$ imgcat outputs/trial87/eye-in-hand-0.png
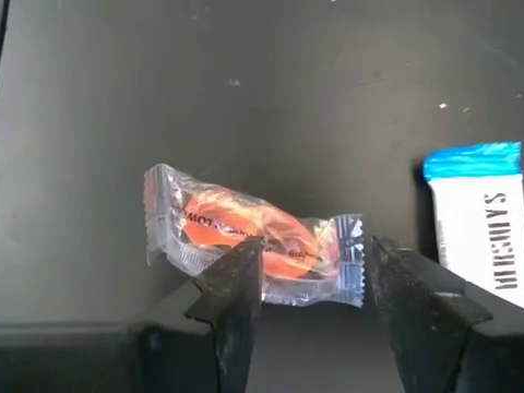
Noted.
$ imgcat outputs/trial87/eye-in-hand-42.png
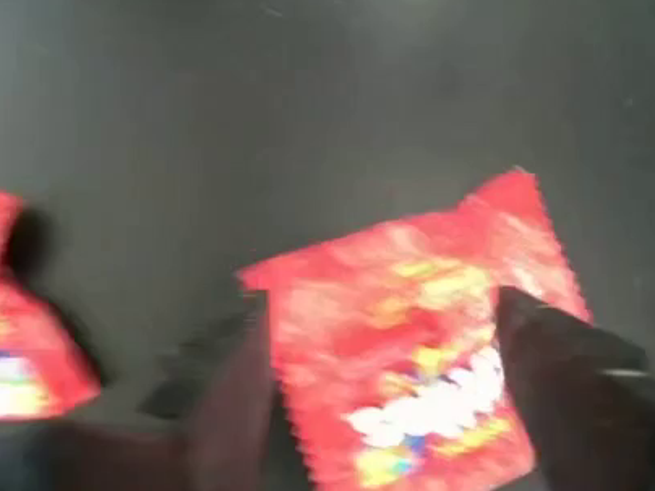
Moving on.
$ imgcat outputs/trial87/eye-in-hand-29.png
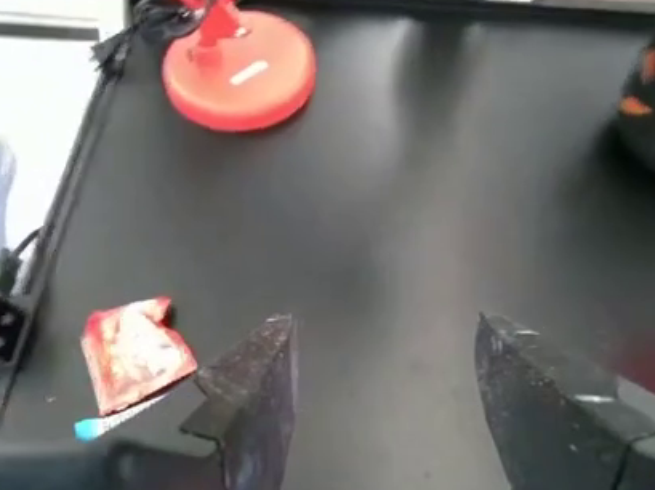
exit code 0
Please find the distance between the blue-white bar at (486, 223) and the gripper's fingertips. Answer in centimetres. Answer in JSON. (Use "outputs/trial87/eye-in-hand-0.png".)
{"value_cm": 5.5}

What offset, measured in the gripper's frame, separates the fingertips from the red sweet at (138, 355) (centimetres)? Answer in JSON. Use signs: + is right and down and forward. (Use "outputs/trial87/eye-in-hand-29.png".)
{"right_cm": -15.5, "down_cm": 14.6, "forward_cm": 23.3}

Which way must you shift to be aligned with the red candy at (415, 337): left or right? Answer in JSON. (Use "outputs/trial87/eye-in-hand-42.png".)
{"value": "right"}

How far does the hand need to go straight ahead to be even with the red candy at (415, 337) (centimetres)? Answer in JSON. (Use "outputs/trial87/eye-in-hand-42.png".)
{"value_cm": 2.0}

